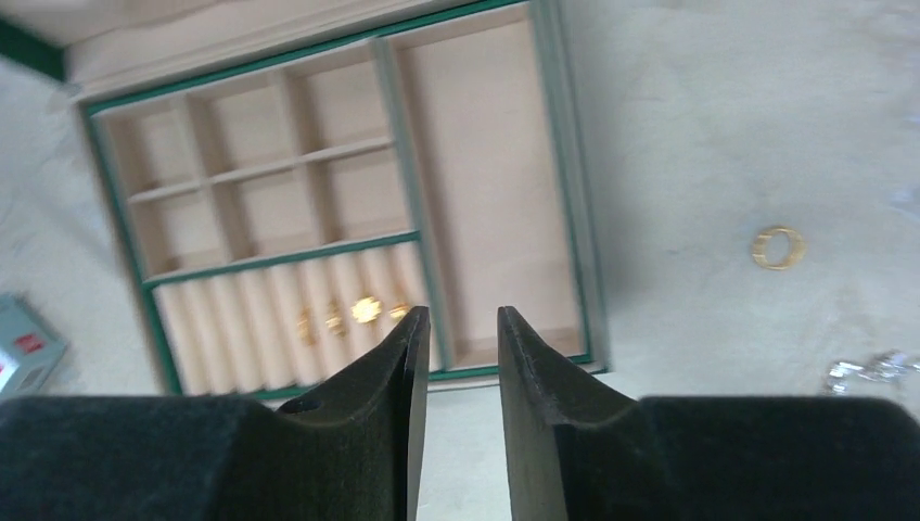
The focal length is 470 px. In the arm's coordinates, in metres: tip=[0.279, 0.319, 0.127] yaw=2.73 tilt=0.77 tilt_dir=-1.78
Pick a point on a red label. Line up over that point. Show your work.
Red label: pixel (29, 342)
Spot straight below the gripper: (495, 277)
Error right in the picture: about -0.307 m
Error up in the picture: about -0.056 m
Picture right, in the arm's axes = (cos(yaw), sin(yaw)) = (cos(2.73), sin(2.73)) = (-0.916, 0.400)
Picture up, in the arm's axes = (-sin(yaw), cos(yaw)) = (-0.400, -0.916)
Move = error right * picture right + error up * picture up = -0.307 * (-0.916, 0.400) + (-0.056) * (-0.400, -0.916) = (0.304, -0.072) m
Target = tip + move = (0.279, 0.319) + (0.304, -0.072) = (0.583, 0.247) m
Length of the move = sqrt(0.304^2 + (-0.072)^2) = 0.312 m
Lined up already (within 0.02 m)? 0.312 >= 0.02, so no
